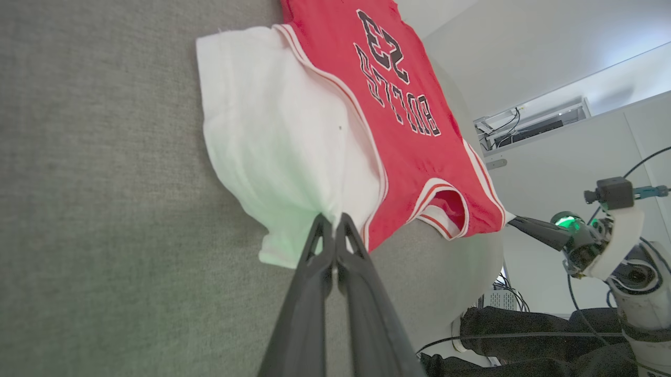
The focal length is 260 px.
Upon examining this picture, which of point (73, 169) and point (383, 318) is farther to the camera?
point (73, 169)

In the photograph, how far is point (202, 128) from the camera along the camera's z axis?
0.472 ft

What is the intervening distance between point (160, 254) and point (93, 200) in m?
0.04

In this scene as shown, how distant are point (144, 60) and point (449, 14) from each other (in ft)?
2.41

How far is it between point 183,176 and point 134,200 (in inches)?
0.93

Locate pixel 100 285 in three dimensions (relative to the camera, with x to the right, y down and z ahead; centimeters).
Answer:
(-9.9, 4.5, 10.5)

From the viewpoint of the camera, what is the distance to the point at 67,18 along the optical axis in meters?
0.12

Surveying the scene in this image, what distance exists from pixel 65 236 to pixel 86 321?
3.6 centimetres

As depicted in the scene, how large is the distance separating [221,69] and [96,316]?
136mm

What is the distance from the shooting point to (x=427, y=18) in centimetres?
64.7

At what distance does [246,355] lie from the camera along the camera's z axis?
0.14 metres

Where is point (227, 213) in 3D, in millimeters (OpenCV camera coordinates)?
(-59, 20, 144)

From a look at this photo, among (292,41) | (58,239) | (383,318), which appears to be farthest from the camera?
(292,41)

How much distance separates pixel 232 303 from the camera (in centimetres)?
13.9

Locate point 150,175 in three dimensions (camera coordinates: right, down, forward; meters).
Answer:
(-0.089, -0.001, 0.124)

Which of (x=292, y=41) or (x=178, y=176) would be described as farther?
(x=292, y=41)

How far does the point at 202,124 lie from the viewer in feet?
0.47

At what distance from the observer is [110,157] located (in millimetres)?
116

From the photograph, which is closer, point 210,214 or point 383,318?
point 383,318

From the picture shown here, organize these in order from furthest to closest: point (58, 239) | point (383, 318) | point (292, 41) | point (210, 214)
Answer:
point (292, 41) > point (210, 214) > point (58, 239) > point (383, 318)

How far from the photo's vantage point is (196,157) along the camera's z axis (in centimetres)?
13.9

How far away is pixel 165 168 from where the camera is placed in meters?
0.13

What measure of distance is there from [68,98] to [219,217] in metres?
0.09
